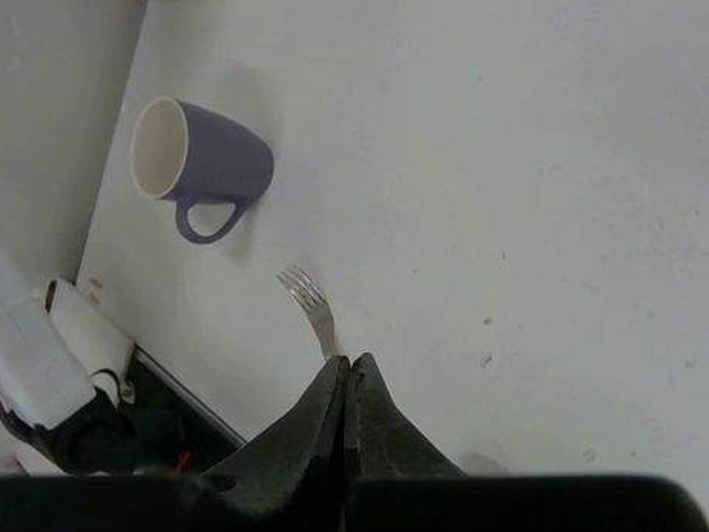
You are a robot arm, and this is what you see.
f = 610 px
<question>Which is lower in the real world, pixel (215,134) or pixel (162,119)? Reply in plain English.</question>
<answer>Pixel (215,134) is lower.</answer>
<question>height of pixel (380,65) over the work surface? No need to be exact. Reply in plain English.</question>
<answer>Its height is 0.00 m.</answer>
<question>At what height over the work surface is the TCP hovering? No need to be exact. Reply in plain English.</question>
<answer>I'd estimate 0.27 m.</answer>
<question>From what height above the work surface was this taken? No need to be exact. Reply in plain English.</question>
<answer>The camera is at 0.38 m.</answer>
